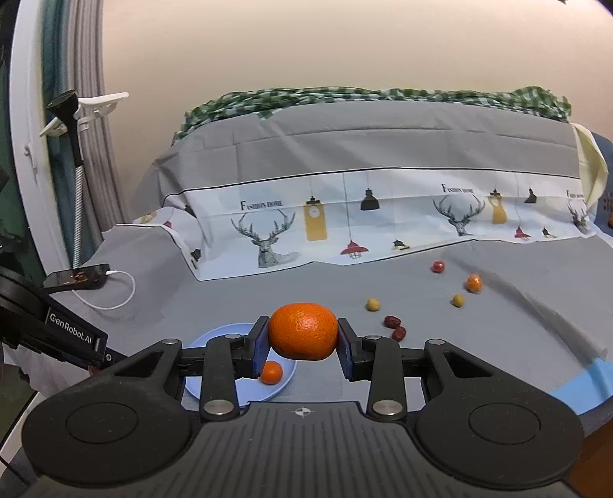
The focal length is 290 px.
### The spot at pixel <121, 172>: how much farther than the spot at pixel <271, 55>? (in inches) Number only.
8.1

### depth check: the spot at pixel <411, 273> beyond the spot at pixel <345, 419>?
yes

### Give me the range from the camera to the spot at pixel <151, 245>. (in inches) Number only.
24.2

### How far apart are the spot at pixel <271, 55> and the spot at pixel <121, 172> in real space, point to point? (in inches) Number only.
31.3

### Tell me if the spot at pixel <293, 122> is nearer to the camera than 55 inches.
yes

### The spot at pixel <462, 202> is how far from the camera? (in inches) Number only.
31.0

